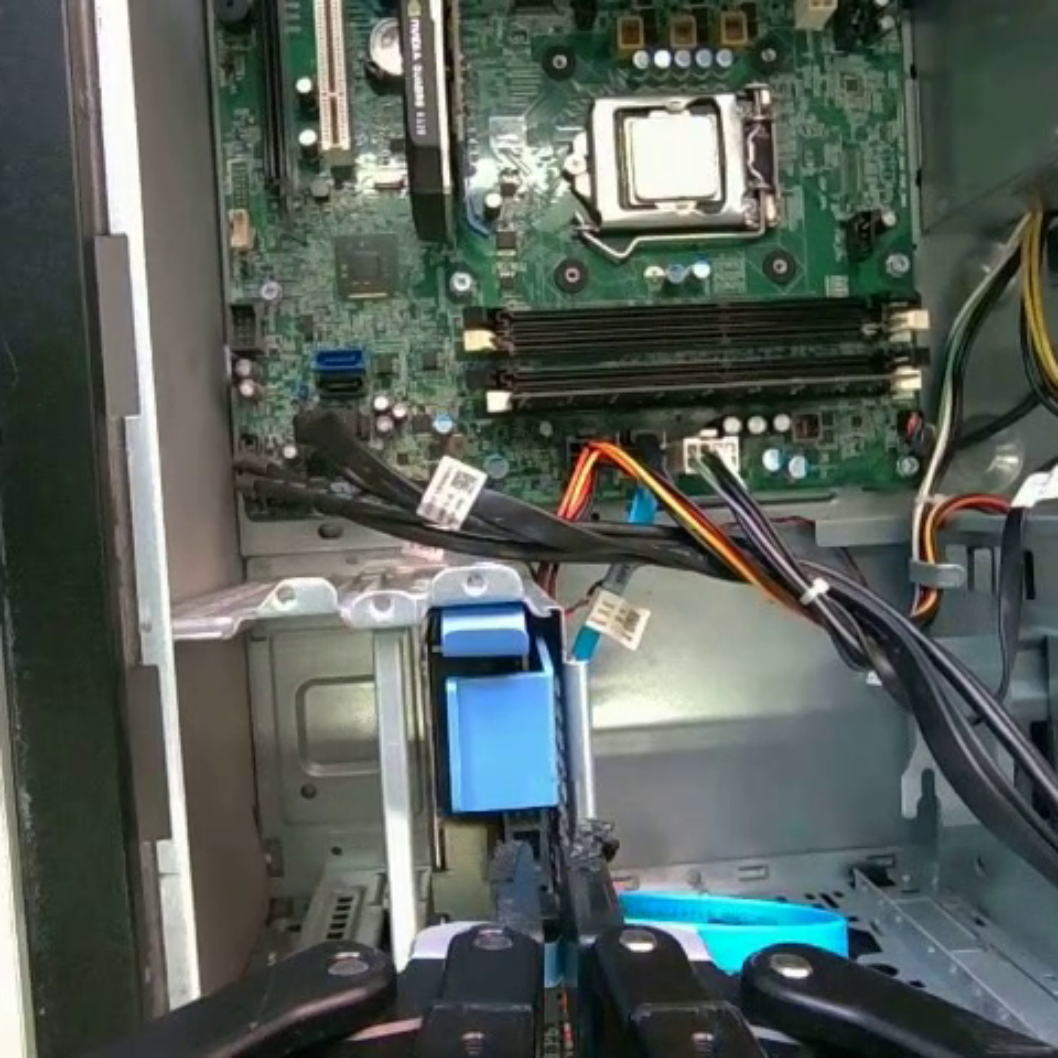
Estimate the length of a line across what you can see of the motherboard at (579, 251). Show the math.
True span ≈ 24.7 cm
Edges: (225, 251), (911, 251)
Span in pixels = 911 - 225 = 686 px
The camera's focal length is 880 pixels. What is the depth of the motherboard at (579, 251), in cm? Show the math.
Distance = focal length * true span / span in pixels = 880 * 24.7 / 686 = 31.7 cm
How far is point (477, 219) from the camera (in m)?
0.30
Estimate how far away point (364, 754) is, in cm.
32.8
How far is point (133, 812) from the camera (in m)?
0.15
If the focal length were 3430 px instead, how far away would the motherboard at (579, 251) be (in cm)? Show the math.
Distance = focal length * true span / span in pixels = 3430 * 24.7 / 686 = 123.5 cm
